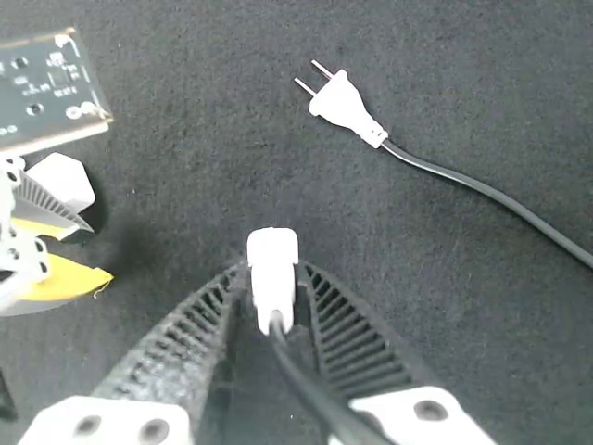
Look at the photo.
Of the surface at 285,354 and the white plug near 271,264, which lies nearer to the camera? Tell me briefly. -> The surface at 285,354, it seems.
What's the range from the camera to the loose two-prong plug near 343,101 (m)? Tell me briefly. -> Estimated at 0.206 meters.
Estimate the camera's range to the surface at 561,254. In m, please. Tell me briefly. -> 0.182 meters.
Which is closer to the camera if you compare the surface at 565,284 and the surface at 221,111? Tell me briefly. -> Should be the surface at 565,284.
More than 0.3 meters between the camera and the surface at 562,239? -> No
